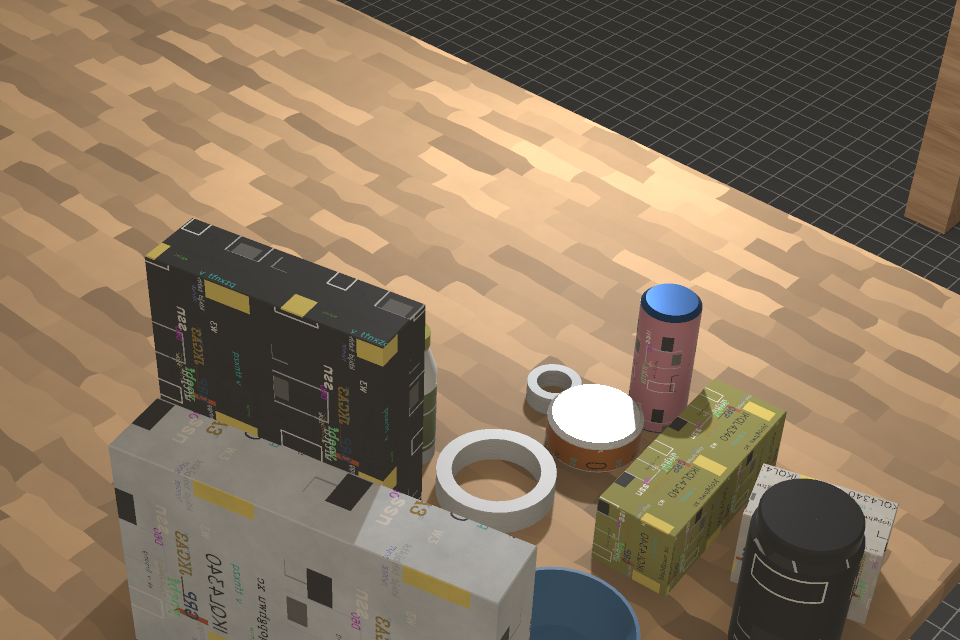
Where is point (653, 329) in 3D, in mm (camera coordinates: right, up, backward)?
(148, -8, -1363)

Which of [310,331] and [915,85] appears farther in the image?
[915,85]

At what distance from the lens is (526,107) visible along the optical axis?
187.0 cm

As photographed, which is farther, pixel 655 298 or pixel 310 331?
pixel 655 298

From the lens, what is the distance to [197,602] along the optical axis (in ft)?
3.795

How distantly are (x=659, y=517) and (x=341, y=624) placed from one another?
29.2 centimetres

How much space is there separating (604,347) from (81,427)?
1.603ft

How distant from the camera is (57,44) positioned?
1944mm

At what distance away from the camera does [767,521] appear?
1.146 meters

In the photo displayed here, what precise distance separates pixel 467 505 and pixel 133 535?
295mm

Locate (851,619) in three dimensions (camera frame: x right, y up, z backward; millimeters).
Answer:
(294, -237, -1269)

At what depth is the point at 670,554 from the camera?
125.2 cm

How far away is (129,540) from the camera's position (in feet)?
3.782

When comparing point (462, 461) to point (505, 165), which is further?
point (505, 165)

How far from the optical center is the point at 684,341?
136.8 cm

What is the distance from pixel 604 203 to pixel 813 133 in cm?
139.4

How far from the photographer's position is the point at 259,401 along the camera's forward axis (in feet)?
3.819

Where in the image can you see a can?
(665, 353)
